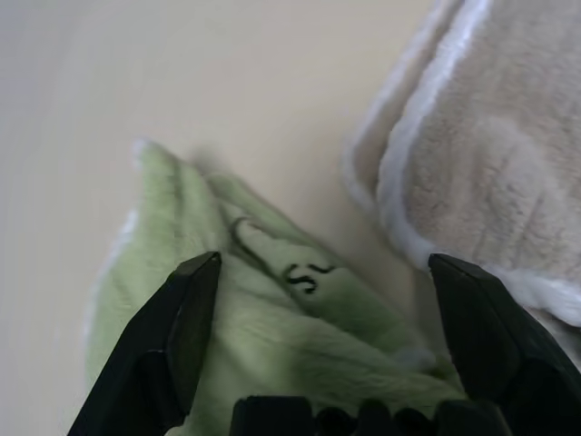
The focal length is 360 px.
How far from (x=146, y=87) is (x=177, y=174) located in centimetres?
11.8

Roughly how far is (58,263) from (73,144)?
9.6 cm

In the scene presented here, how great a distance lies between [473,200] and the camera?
5.92 inches

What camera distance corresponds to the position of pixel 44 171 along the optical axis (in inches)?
11.82

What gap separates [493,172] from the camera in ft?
0.485

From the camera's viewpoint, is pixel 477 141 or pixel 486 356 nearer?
pixel 486 356

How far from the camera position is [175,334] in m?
0.078

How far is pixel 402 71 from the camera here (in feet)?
0.589

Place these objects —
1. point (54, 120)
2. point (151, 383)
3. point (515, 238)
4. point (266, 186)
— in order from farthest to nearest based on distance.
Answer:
1. point (54, 120)
2. point (266, 186)
3. point (515, 238)
4. point (151, 383)

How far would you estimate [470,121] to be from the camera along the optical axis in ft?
0.516

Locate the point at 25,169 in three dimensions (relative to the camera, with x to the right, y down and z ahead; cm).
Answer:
(-23.2, -4.6, 31.2)

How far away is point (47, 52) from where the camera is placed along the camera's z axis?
0.322 meters

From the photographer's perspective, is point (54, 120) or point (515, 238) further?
point (54, 120)

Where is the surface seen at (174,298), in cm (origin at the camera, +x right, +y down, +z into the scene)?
(-2.8, 1.9, 8.8)

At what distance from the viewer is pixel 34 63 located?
12.95 inches

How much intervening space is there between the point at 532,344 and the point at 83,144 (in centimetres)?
31.0

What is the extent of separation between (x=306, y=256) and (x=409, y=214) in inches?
1.98

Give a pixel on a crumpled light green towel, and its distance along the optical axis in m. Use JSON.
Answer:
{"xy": [272, 317], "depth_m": 0.137}
